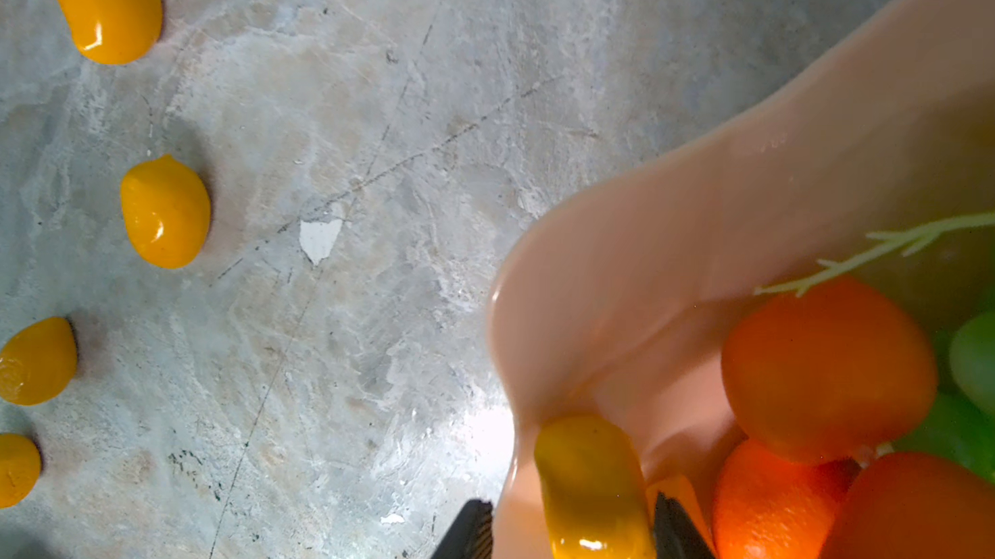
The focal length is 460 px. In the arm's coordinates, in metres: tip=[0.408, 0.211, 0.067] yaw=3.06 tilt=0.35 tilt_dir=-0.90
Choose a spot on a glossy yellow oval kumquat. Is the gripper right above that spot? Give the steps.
Glossy yellow oval kumquat: pixel (593, 516)
Where the gripper would land: (564, 524)
Error right in the image ≈ 0.006 m
Error up in the image ≈ 0.002 m
Image right, in the arm's axes = (cos(yaw), sin(yaw)) = (cos(3.06), sin(3.06)) = (-0.997, 0.082)
Image up, in the arm's axes = (-sin(yaw), cos(yaw)) = (-0.082, -0.997)
Move = error right × image right + error up × image up = 0.006 × (-0.997, 0.082) + 0.002 × (-0.082, -0.997) = (-0.006, -0.002) m
New position = tip + move = (0.408, 0.211) + (-0.006, -0.002) = (0.402, 0.209) m
Length of the move = √((-0.006)² + (-0.002)²) = 0.006 m
Lined up (within 0.02 m)? 0.006 < 0.02, so yes
